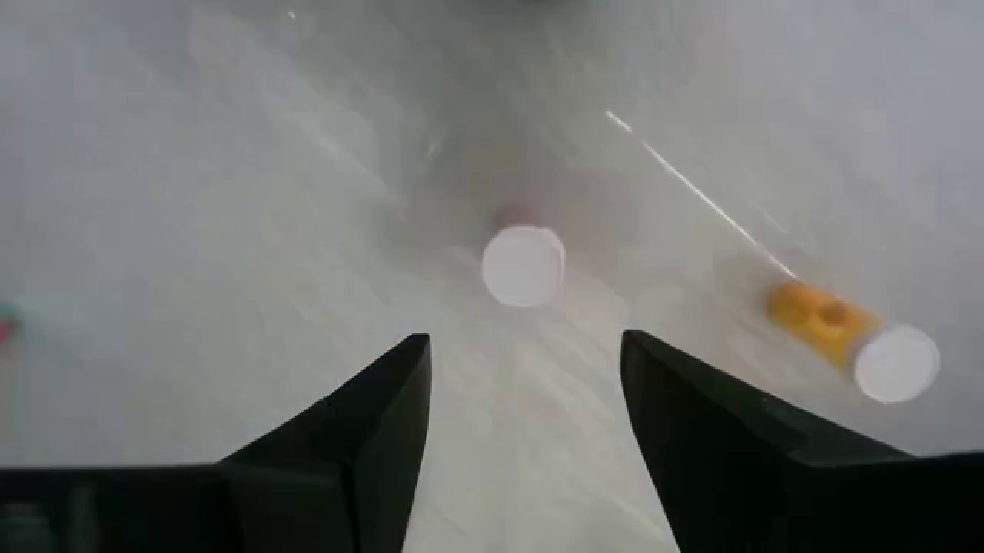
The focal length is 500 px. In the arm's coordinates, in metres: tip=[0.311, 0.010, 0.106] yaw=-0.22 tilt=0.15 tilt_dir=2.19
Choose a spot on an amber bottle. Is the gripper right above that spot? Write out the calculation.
Amber bottle: pixel (857, 344)
Spot straight below the gripper: (540, 292)
Offset right in the image ≈ 0.105 m
Offset up in the image ≈ -0.016 m
Image right, in the arm's axes = (cos(yaw), sin(yaw)) = (cos(-0.22), sin(-0.22)) = (0.976, -0.218)
Image up, in the arm's axes = (-sin(yaw), cos(yaw)) = (0.218, 0.976)
Move = offset right × image right + offset up × image up = 0.105 × (0.976, -0.218) + (-0.016) × (0.218, 0.976) = (0.099, -0.039) m
New position = tip + move = (0.311, 0.010) + (0.099, -0.039) = (0.410, -0.029) m
Distance to move = √(0.099² + (-0.039)²) = 0.106 m
Lined up (within 0.02 m)? 0.106 ≥ 0.02, so no
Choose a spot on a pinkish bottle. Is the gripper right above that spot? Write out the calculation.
Pinkish bottle: pixel (523, 264)
Spot straight below the gripper: (540, 292)
Offset right in the image ≈ -0.005 m
Offset up in the image ≈ 0.009 m
Image right, in the arm's axes = (cos(yaw), sin(yaw)) = (cos(-0.22), sin(-0.22)) = (0.976, -0.218)
Image up, in the arm's axes = (-sin(yaw), cos(yaw)) = (0.218, 0.976)
Move = offset right × image right + offset up × image up = -0.005 × (0.976, -0.218) + 0.009 × (0.218, 0.976) = (-0.003, 0.010) m
New position = tip + move = (0.311, 0.010) + (-0.003, 0.010) = (0.308, 0.020) m
Distance to move = √((-0.003)² + 0.010²) = 0.010 m
Lined up (within 0.02 m)? 0.010 < 0.02, so yes
